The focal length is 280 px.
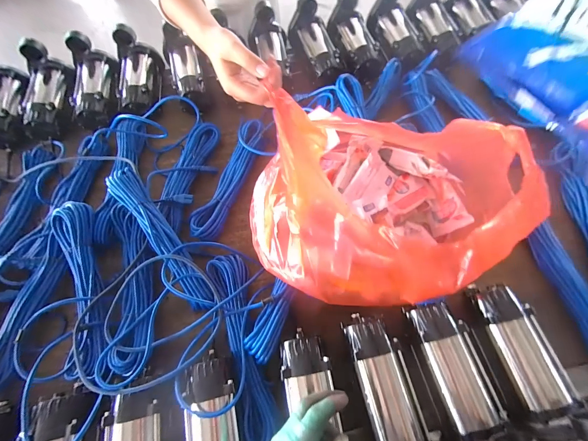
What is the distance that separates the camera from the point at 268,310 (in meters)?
0.536

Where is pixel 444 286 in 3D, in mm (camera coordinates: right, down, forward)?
(261, 113, 482)

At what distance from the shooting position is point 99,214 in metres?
0.622

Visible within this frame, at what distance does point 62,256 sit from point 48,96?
46.5 centimetres

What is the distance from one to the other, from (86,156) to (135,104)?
180 millimetres

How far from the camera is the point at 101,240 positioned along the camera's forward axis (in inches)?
23.84

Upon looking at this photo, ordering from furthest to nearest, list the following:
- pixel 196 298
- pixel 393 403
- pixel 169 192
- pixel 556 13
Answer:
pixel 169 192, pixel 196 298, pixel 393 403, pixel 556 13

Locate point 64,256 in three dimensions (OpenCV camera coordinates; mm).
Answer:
(-476, 75, 579)

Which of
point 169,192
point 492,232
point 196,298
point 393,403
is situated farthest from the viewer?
point 169,192

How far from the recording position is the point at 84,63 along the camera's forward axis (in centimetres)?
76.7

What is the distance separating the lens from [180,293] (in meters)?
0.554

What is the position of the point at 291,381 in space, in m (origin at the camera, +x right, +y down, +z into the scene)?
(-0.005, 0.273, 0.473)

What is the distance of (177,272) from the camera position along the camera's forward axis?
22.29 inches

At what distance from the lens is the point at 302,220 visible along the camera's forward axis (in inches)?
16.47

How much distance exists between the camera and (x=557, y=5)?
138 millimetres

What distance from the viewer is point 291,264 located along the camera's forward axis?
1.540 ft

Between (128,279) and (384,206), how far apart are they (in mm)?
517

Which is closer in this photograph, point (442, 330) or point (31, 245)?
point (442, 330)

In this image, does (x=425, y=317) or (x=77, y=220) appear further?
(x=77, y=220)

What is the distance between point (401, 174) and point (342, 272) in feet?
0.858

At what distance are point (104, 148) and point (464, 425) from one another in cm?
95.2

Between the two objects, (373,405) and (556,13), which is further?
(373,405)

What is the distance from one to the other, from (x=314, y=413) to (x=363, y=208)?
1.060 feet
